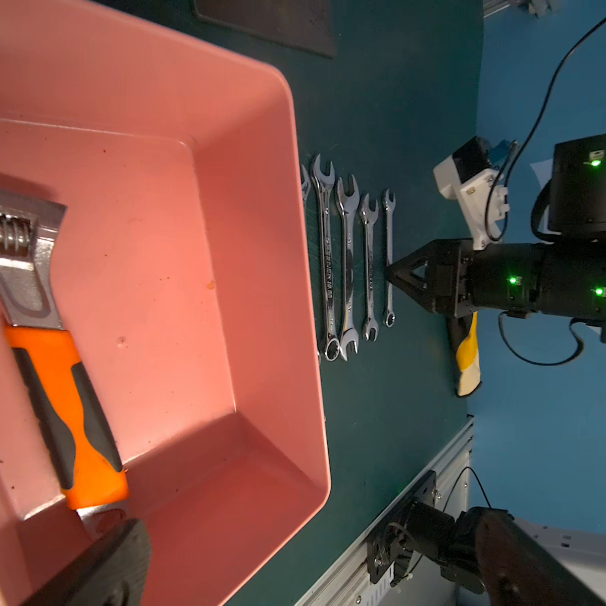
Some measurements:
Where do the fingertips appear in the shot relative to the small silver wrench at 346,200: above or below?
The fingertips appear below the small silver wrench at 346,200 in the shot.

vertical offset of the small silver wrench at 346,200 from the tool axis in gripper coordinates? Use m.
The up/down move of the end effector in its own frame that lines it up with the small silver wrench at 346,200 is 0.030 m up.

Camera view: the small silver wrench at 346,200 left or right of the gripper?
From what I can see, right.

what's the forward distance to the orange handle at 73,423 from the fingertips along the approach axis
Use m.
Around 0.066 m to go.

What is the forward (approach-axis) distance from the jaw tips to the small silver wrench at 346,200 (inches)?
The small silver wrench at 346,200: 11.0 in.

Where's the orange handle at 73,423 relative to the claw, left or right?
For the orange handle at 73,423, it's left.

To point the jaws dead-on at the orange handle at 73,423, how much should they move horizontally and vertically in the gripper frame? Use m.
The in-plane displacement from the gripper axis to the orange handle at 73,423 amounts to 0.122 m to the left and 0.034 m down.

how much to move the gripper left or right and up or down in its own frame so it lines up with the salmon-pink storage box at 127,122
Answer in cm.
Aligning the claw with the salmon-pink storage box at 127,122 in the gripper's frame takes 9.8 cm to the left and 9.1 cm up.

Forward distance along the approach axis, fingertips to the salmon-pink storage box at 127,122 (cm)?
13.6 cm along the approach axis.

